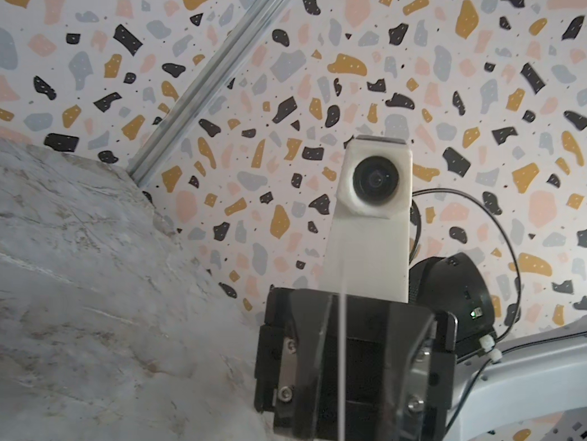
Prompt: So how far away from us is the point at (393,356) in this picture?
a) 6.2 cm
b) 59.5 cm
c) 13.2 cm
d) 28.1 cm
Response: c

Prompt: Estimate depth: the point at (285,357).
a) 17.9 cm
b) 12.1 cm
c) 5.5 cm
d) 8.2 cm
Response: a

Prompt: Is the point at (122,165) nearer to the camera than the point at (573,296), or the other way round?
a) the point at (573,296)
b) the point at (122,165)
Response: a

